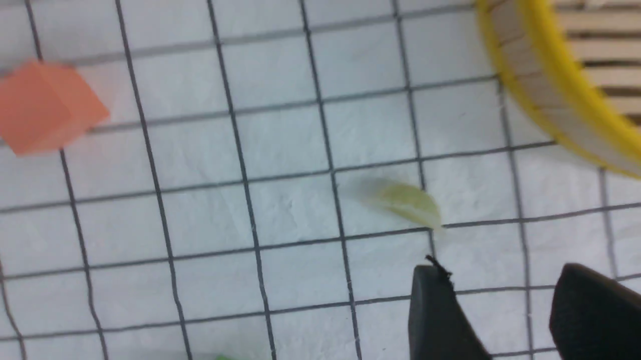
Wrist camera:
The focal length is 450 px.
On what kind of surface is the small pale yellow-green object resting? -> On a white surface with dark grid lines
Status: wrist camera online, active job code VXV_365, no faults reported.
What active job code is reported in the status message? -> VXV_365
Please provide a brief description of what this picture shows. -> The picture shows a gripper above a white gridded surface bearing a small pale yellow-green item, an orange object and a round yellow container with slats.
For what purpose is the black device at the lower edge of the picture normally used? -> Grasping and moving objects
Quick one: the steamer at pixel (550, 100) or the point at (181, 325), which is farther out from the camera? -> point at (181, 325)
